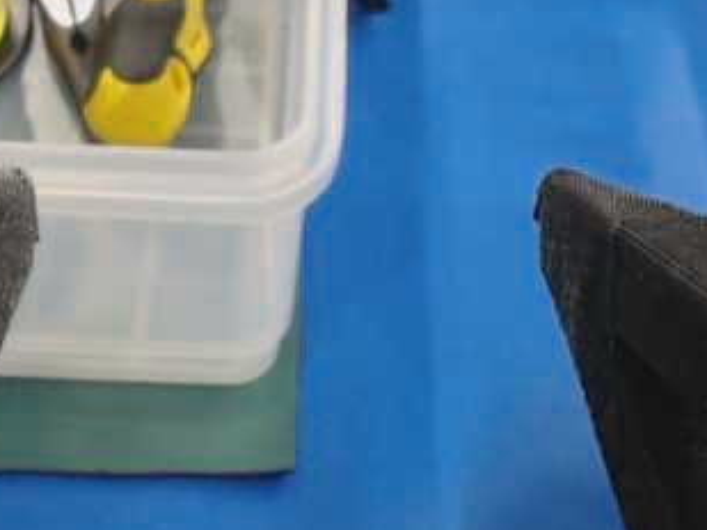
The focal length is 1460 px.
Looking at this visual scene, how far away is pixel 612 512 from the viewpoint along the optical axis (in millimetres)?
307

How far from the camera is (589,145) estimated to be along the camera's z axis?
1.236 feet

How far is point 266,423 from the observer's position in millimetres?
311

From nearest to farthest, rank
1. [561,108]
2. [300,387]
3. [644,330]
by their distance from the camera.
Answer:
1. [644,330]
2. [300,387]
3. [561,108]

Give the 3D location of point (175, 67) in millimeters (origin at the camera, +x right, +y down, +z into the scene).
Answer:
(-43, -47, 346)

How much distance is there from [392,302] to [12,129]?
0.349ft

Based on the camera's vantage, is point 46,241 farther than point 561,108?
No

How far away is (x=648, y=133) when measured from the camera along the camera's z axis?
381 mm

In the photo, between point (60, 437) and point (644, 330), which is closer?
point (644, 330)

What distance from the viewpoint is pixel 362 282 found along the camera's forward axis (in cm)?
34.1

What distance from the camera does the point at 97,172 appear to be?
25.8cm

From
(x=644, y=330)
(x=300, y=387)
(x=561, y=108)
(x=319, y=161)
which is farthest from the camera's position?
(x=561, y=108)

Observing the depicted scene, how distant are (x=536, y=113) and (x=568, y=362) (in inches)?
3.17

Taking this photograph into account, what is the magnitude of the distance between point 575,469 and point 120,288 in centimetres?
10.3

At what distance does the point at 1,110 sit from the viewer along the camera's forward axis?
1.196 ft

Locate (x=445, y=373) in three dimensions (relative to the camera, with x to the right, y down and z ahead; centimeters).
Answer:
(2.0, 2.4, 32.6)

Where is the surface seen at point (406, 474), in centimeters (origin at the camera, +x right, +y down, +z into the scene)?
(1.1, 4.3, 30.9)

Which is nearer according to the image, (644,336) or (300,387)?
(644,336)

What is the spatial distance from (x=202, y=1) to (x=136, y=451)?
0.128 metres

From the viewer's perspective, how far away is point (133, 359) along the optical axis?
30.7cm

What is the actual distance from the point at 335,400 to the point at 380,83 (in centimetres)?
10.3

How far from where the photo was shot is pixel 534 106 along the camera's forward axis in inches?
15.14

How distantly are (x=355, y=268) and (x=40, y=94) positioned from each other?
0.096 m
